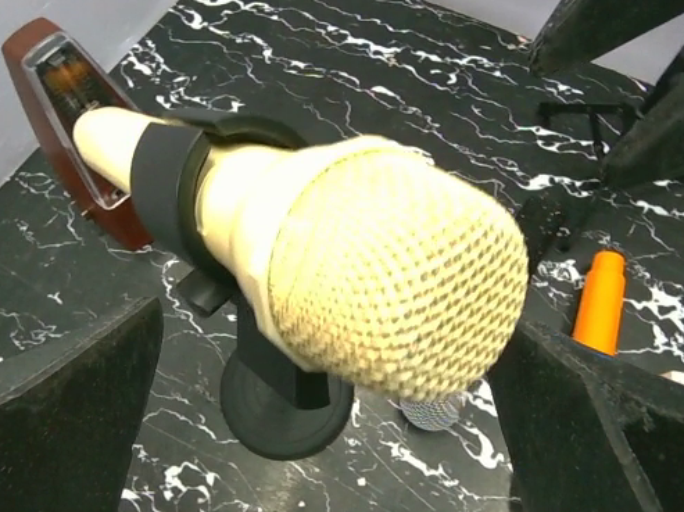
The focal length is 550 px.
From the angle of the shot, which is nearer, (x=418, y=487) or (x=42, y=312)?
(x=418, y=487)

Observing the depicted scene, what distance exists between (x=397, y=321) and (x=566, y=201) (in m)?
0.495

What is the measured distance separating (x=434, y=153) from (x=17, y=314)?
16.68 inches

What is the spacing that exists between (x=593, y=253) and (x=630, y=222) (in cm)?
5.4

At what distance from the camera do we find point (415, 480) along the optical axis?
0.425m

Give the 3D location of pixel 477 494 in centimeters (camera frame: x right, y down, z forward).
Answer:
(10.4, 18.3, 42.2)

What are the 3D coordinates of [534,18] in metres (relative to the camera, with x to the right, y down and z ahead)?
(0.218, -0.269, 0.612)

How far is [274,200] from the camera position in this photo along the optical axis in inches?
4.04

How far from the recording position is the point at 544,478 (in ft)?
0.358

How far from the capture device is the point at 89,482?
0.342ft

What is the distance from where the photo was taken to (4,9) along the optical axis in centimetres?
46.2

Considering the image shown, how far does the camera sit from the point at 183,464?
0.428m

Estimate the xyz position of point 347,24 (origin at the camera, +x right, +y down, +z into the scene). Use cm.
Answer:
(0.6, -27.1, 62.9)

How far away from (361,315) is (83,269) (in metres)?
0.477

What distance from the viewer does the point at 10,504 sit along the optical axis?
7.8 centimetres

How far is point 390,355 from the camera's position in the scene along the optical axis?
86mm

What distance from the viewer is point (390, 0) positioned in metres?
0.646

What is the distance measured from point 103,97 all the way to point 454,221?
38.8 centimetres

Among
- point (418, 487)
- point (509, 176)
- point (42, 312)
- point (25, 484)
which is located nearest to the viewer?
point (25, 484)

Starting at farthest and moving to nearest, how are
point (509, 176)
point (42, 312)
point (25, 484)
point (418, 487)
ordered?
1. point (509, 176)
2. point (42, 312)
3. point (418, 487)
4. point (25, 484)

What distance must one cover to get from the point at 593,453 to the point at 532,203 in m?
0.467

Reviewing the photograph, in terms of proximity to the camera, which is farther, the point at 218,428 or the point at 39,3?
the point at 39,3

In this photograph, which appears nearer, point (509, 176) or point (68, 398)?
point (68, 398)
